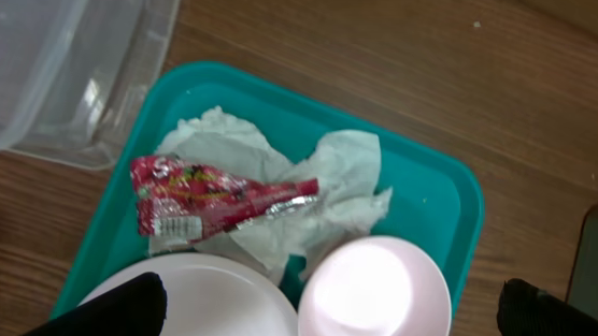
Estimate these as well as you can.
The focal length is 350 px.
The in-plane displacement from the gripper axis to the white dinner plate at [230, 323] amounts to 8 cm left and 16 cm down.
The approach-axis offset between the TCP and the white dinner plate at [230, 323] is 13 cm.
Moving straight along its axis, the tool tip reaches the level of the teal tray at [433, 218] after 20 cm.
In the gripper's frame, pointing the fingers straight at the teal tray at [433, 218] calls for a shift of 9 cm right and 11 cm down.
